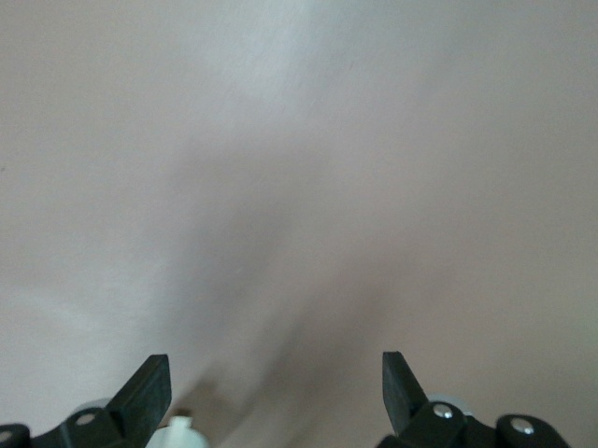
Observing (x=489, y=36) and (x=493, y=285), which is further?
(x=493, y=285)

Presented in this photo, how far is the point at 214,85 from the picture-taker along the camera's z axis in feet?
1.076

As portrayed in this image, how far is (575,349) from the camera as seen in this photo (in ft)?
1.512

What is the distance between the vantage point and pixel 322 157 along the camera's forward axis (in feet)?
1.172

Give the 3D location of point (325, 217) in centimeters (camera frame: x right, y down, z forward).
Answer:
(2.5, -0.9, 37.5)

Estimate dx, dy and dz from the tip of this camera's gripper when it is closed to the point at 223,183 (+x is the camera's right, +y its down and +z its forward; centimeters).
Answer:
(-6.5, -10.1, 19.0)

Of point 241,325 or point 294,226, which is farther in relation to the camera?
point 241,325

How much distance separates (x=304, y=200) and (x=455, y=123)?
0.171 metres

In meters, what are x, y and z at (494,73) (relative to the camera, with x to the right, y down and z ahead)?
(0.190, -0.150, 0.352)

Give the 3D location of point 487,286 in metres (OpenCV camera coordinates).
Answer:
(0.217, 0.071, 0.420)

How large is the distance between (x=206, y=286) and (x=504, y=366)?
1.258 ft

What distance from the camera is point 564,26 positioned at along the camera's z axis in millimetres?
346

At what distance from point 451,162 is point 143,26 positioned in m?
0.317

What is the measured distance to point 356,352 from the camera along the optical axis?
0.427 metres

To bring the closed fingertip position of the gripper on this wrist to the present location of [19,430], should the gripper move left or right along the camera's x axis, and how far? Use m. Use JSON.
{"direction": "left", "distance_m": 0.066}

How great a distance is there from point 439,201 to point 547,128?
0.133 m

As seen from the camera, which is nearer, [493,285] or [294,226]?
[294,226]

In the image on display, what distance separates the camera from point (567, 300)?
17.24 inches

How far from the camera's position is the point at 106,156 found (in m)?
0.335

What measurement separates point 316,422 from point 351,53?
421mm

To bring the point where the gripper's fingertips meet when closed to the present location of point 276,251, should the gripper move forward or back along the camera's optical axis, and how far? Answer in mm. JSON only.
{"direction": "forward", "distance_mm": 217}

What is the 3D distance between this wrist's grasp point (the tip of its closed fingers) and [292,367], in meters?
0.279

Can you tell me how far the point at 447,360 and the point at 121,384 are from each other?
38.4 centimetres

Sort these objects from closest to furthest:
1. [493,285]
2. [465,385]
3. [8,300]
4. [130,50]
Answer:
1. [130,50]
2. [8,300]
3. [493,285]
4. [465,385]

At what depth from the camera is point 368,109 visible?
0.349 meters

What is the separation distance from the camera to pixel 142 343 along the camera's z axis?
0.392 m

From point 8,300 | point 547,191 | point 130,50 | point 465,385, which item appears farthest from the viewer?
point 465,385
